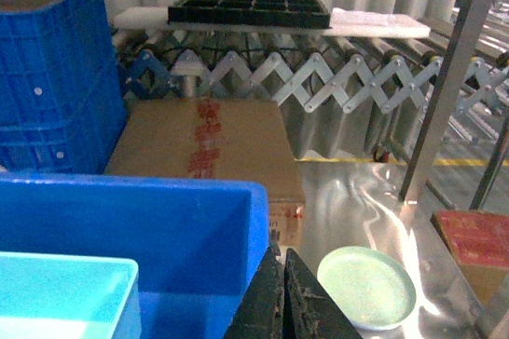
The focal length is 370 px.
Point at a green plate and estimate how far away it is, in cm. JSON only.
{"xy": [367, 288], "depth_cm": 71.7}
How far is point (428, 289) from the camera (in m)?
0.720
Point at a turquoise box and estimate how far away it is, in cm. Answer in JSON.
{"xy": [24, 316], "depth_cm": 44.0}
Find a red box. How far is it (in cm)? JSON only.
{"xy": [485, 237], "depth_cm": 92.8}
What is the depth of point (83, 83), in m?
0.637
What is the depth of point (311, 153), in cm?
174.5
